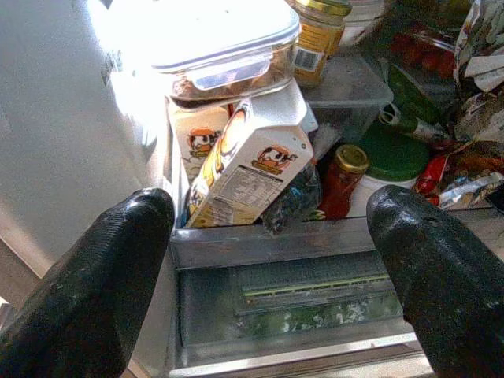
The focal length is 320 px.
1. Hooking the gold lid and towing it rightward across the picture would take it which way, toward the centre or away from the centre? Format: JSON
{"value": "away from the centre"}
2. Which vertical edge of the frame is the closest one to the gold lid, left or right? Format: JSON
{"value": "right"}
